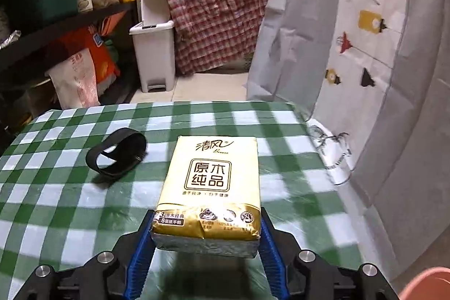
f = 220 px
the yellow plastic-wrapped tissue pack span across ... 5.0 centimeters
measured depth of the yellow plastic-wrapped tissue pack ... 10.3 centimeters
